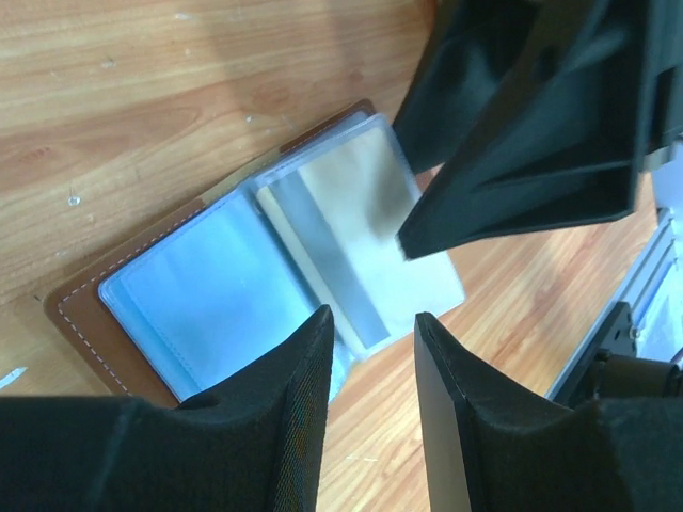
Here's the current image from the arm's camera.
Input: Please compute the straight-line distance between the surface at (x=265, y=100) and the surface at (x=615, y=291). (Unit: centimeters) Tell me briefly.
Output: A string stretched from the surface at (x=265, y=100) to the surface at (x=615, y=291) would measure 40.5cm.
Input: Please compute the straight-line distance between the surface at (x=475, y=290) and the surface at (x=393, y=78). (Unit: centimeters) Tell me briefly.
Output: A string stretched from the surface at (x=475, y=290) to the surface at (x=393, y=78) would measure 13.5cm.
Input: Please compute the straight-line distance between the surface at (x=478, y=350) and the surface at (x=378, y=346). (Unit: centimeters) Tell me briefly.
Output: A string stretched from the surface at (x=478, y=350) to the surface at (x=378, y=346) would measure 10.9cm.
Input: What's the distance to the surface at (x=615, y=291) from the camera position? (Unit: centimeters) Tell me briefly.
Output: The estimated depth of the surface at (x=615, y=291) from the camera is 43.8cm.
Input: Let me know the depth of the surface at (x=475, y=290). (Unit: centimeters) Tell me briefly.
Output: The surface at (x=475, y=290) lies at roughly 28.3cm from the camera.
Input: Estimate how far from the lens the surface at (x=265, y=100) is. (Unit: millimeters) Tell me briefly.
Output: In camera coordinates, the surface at (x=265, y=100) has a depth of 188mm.
